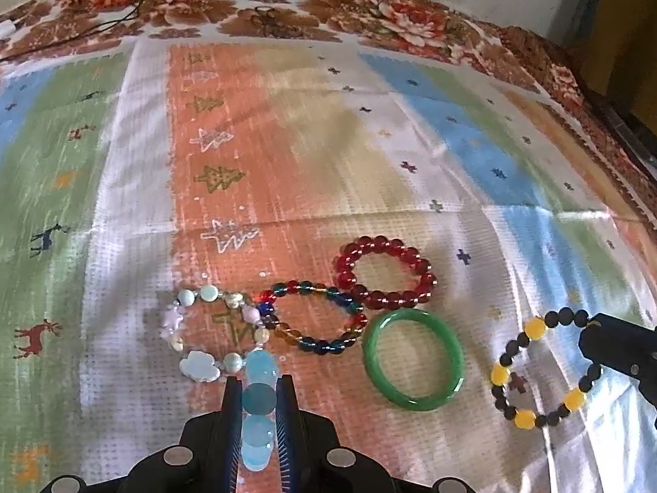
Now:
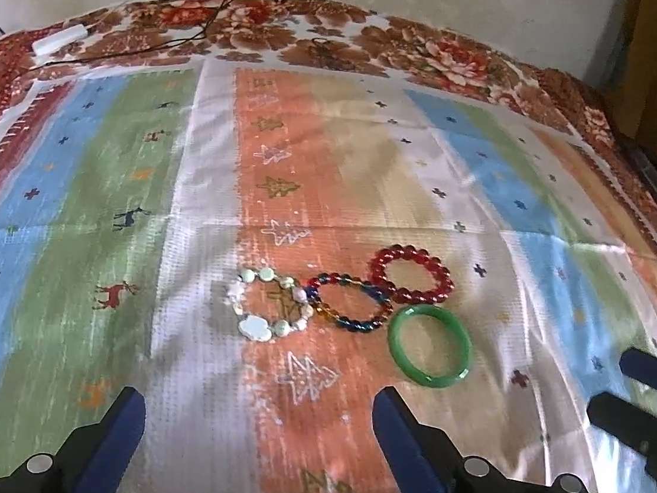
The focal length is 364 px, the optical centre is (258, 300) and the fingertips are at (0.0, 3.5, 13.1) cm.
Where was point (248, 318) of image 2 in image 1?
[189, 355]
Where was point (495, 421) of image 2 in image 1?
[494, 440]
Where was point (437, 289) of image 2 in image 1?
[417, 287]
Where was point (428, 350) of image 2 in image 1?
[412, 366]
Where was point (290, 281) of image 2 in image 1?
[239, 298]
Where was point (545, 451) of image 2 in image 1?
[549, 465]
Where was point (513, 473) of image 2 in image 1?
out of view
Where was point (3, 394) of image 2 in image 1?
out of view
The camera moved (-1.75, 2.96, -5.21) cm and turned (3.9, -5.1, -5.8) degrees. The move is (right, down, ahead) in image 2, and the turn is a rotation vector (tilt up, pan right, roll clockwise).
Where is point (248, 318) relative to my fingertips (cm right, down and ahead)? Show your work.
In image 1: (189, 355)
Lens distortion: small
Corrected for the turn = (189, 355) rotated by (-3.9, 5.1, 5.8) degrees = (215, 374)
Shift in y = 374 - 318 = 56 px
Pixels from centre = 374 - 300 = 74 px
Depth = (focal length * move down - pixels from centre * move ahead) / shift = (364 * 2.96 - 74 * (-5.21)) / 56 = (1077.44 - (-385.54)) / 56 = 1462.98 / 56 = 26.1 cm
Right of the camera = (x - centre x) * depth / focal length = (248 - 258) * 26.1 / 364 = -0.7 cm
Down from the camera = (y - centre y) * depth / focal length = (318 - 300) * 26.1 / 364 = 1.3 cm
From the fingertips = (right, down, depth) - fingertips = (-0.7, 1.3, 26.1) - (0.0, 3.5, 13.1) = (-0.7, -2.2, 13.0) cm
Is that point where the fingertips would close? no
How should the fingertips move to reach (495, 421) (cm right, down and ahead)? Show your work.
In image 1: (494, 440)
Lens distortion: too large to triangulate
Depth by eye: about 22.4 cm
Right of the camera: about 18.2 cm
Down from the camera: about 9.3 cm
From the fingertips = (right, down, depth) - fingertips = (18.2, 9.3, 22.4) - (0.0, 3.5, 13.1) = (18.2, 5.8, 9.3) cm
Is that point where the fingertips would close? no
